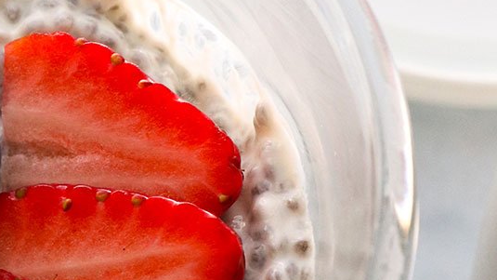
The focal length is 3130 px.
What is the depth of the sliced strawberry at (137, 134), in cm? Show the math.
Endpoints: (1, 121), (238, 150)
Actual size ≈ 2.7 cm
Apparent size = √((238 - 1)² + (150 - 121)²) = 239 px
Distance from the camera = focal length · actual size / apparent size = 3130 · 2.7 / 239 = 35.4 cm
